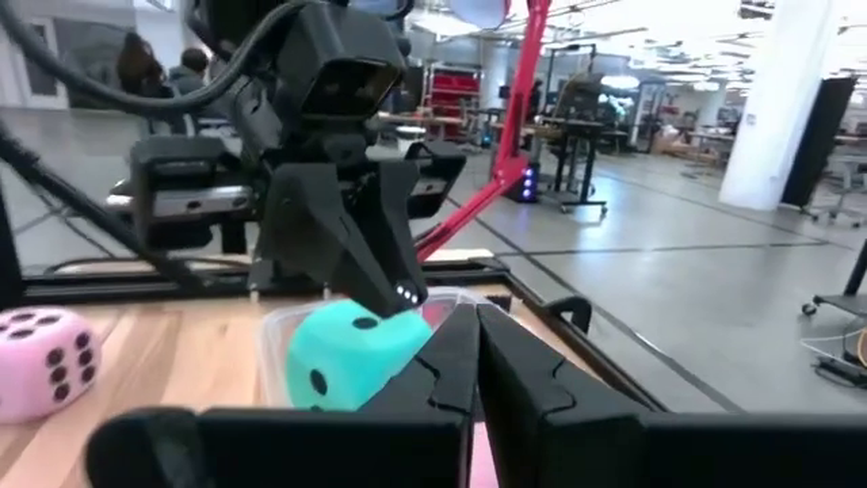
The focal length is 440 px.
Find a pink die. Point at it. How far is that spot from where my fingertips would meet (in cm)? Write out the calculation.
Where the fingertips would meet: at (477, 320), depth ≈ 10.9 cm
Pink die: at (49, 343), depth ≈ 39.6 cm
Forward = object depth - fingertip depth = 39.6 - 10.9 = 28.7 cm
Right of the fingertips ≈ -35.9 cm
Down from the fingertips ≈ 7.0 cm
Distance = √(forward² + right² + down²) = √(28.7² + (-35.9)² + 7.0²) = 46.5 cm
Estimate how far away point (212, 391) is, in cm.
46.2
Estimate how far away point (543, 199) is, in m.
4.977
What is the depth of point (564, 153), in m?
4.524
